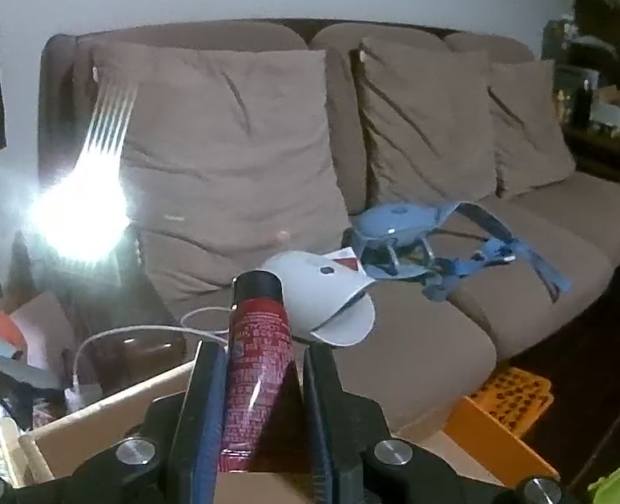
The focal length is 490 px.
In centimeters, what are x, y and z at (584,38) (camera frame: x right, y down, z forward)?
(145.2, -107.1, 210.6)

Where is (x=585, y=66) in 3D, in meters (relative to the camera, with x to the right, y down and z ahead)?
(1.535, -0.987, 2.272)

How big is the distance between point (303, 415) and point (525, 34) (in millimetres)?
2505

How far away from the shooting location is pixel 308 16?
132.9cm

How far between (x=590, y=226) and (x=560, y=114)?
2.417 feet

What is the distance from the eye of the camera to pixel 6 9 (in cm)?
84.2

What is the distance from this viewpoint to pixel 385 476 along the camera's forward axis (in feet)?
0.247

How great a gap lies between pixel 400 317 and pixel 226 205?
0.393 meters

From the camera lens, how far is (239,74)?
1.002m

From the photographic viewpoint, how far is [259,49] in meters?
1.081

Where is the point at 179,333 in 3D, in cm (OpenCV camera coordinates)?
(-15.2, 9.6, 55.9)

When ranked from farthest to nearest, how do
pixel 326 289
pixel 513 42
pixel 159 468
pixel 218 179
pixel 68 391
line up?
pixel 513 42
pixel 218 179
pixel 326 289
pixel 68 391
pixel 159 468

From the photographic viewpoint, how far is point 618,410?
1.177 meters

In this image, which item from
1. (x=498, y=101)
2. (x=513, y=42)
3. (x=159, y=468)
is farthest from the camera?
(x=513, y=42)

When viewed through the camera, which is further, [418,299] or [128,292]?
[418,299]

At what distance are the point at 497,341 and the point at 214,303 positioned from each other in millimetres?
550

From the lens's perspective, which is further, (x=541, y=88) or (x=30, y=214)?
(x=541, y=88)

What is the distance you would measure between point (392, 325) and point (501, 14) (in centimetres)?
172.0

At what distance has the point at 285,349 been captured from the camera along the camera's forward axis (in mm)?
122

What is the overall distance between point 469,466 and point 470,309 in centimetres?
31.1

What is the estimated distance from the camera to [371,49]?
3.970 ft

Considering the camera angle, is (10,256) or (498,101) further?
(498,101)

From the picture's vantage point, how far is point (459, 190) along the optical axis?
138.1 centimetres
